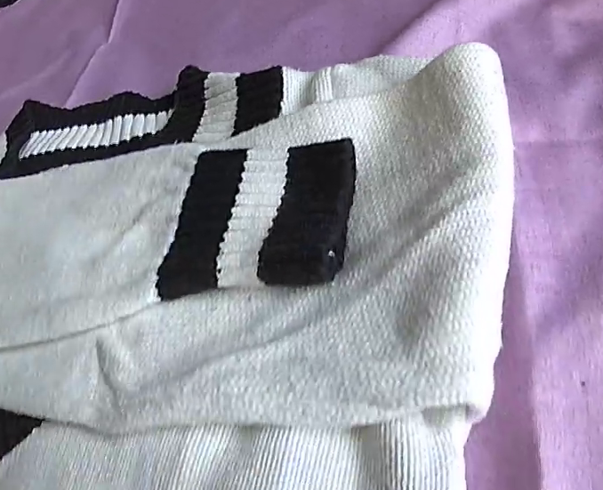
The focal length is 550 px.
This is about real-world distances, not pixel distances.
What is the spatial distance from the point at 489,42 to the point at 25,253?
247mm

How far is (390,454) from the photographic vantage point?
0.132 m

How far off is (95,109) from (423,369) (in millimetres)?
261

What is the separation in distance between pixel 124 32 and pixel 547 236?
0.349 metres

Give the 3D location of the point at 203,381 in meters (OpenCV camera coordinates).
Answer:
(-0.029, 0.039, 0.154)

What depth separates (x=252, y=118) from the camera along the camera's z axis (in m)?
0.243

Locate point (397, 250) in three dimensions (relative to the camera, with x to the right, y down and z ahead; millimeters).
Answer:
(29, 1, 166)

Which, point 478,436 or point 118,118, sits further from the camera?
point 118,118

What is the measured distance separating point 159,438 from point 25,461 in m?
0.055

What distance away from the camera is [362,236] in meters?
0.181

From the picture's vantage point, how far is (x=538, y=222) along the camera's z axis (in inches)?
6.95

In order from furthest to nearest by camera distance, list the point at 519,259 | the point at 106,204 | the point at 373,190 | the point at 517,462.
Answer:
the point at 106,204 → the point at 373,190 → the point at 519,259 → the point at 517,462

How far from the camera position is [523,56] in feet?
0.815

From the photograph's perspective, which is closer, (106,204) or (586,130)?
(586,130)

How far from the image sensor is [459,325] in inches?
5.49

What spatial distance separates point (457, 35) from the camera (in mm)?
263

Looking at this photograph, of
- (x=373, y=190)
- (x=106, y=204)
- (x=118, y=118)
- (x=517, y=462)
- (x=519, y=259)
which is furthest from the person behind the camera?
(x=118, y=118)

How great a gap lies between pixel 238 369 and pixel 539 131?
0.154 m

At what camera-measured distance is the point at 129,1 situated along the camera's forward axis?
0.417 m

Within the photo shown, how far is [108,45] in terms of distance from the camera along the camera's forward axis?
0.387 metres

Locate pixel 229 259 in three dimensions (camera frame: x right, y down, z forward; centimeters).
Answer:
(-2.4, 0.5, 18.3)

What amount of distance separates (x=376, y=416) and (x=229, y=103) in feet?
0.561

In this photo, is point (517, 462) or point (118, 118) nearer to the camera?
point (517, 462)
